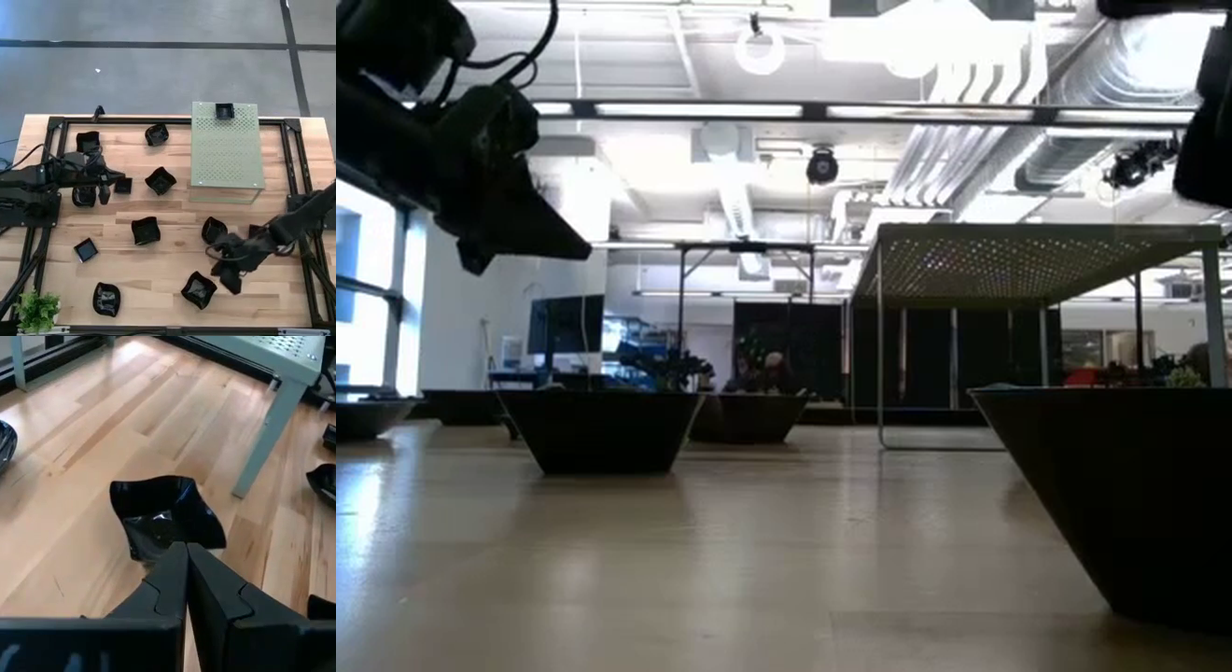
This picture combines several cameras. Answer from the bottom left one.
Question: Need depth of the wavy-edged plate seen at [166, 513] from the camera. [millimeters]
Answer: Approximately 306mm

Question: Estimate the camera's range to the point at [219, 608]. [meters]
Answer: Approximately 0.07m

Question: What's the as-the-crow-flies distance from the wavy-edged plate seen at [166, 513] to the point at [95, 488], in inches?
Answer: Approximately 3in

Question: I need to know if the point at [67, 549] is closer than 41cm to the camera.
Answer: Yes

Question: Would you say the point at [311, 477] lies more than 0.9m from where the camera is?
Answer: No

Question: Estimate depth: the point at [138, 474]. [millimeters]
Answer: Approximately 340mm

